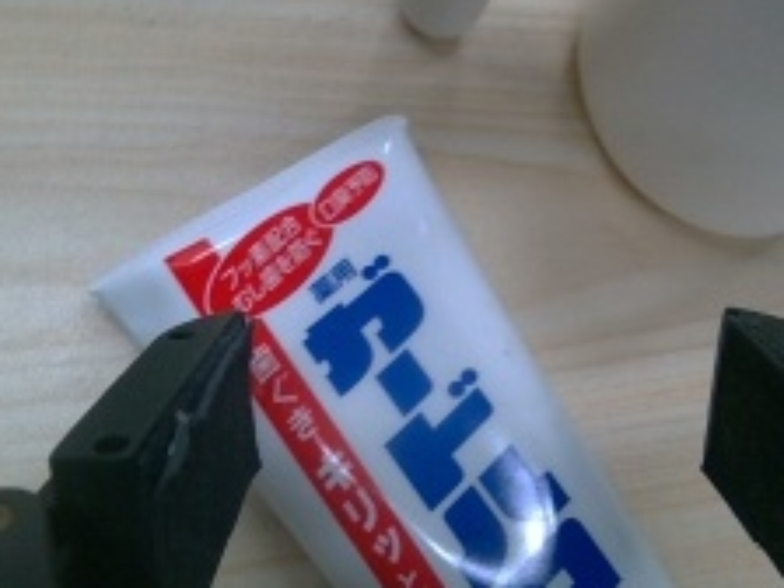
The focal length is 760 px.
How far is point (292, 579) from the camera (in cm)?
13.1
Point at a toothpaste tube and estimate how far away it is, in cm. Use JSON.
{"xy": [439, 474], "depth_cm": 11.3}
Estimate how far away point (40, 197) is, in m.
0.132
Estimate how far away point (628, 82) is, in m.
0.146
